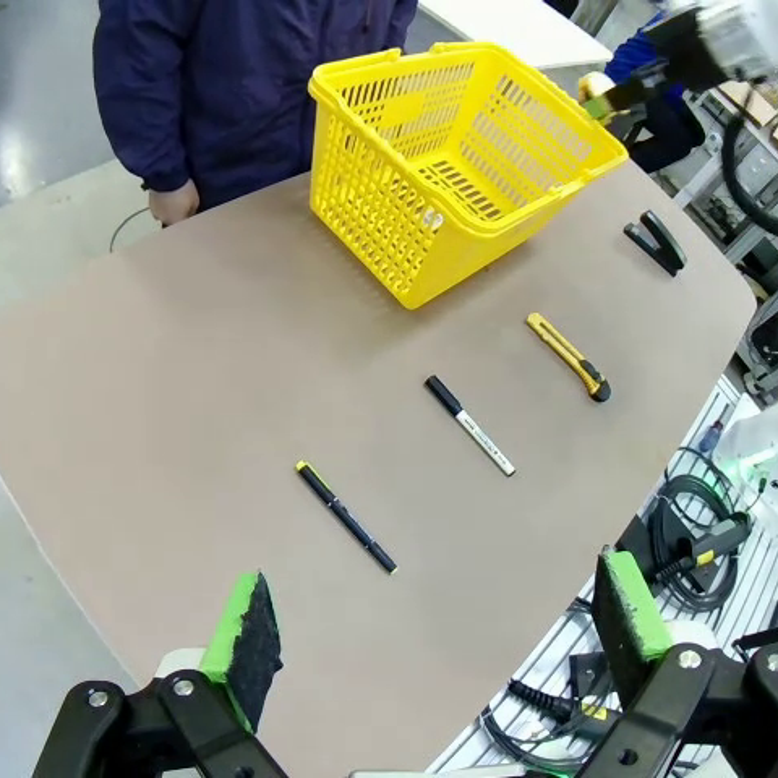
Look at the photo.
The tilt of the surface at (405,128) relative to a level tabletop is 84°.
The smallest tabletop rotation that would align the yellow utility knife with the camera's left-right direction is 49°.
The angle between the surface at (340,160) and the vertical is 8°.
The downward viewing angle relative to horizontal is 56°.
